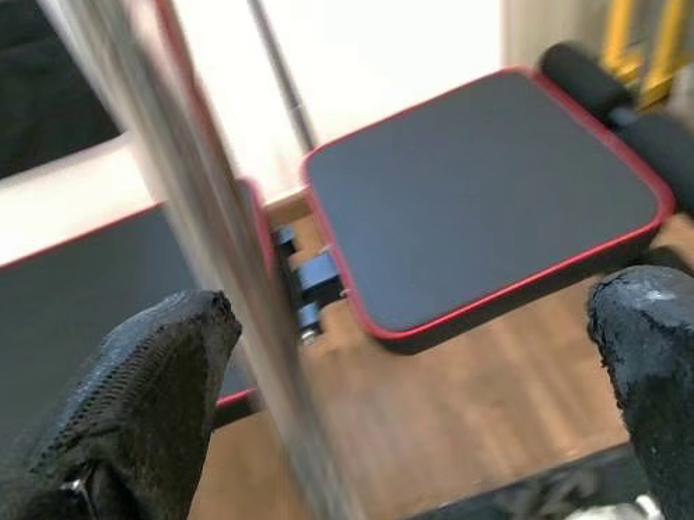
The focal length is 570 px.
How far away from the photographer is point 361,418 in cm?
91.8

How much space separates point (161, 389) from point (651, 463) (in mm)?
70

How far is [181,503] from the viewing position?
81 millimetres

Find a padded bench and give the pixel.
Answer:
(483, 196)

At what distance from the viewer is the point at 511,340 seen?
0.931 metres

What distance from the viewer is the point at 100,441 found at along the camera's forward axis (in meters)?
0.063

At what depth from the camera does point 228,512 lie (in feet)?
2.939

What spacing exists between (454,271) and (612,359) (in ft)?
1.192

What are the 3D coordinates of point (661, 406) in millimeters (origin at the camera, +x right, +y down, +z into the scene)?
(44, 21, 80)

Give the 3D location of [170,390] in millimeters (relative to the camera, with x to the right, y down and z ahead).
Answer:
(-24, 17, 77)

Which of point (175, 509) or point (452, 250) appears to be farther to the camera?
point (452, 250)

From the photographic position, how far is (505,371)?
908mm

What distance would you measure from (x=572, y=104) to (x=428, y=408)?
0.541 meters

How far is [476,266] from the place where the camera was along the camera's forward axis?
0.451 metres

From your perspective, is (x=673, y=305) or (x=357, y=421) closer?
(x=673, y=305)

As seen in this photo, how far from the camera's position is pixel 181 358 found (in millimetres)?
82

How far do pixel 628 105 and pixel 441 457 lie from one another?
0.579m

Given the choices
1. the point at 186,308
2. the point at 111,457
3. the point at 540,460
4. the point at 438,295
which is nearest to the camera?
the point at 111,457
